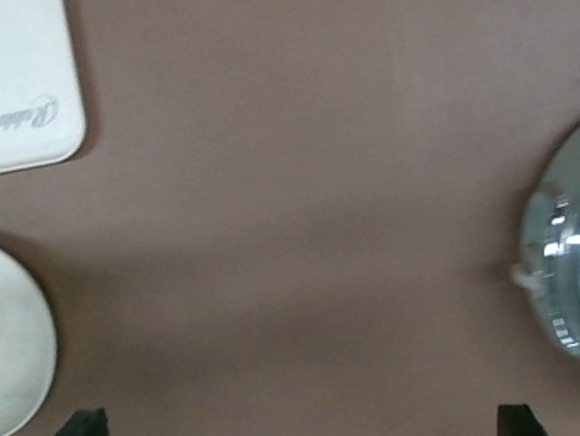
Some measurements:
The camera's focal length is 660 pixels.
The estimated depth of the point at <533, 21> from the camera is 51.2 centimetres.
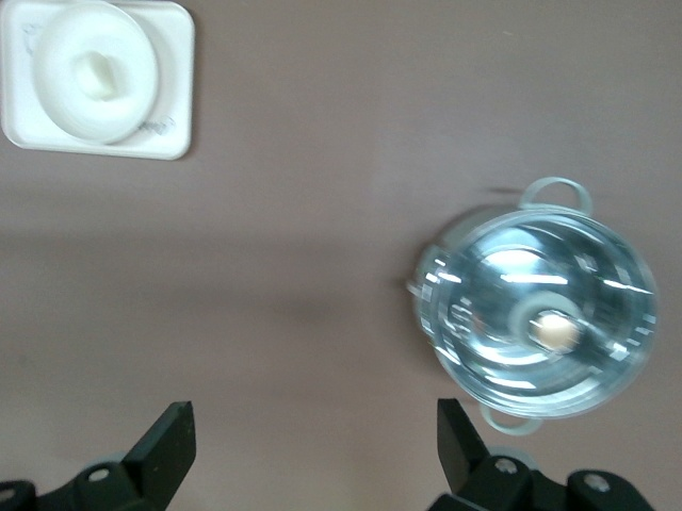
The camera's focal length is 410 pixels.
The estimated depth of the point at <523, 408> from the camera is 48.3 centimetres.
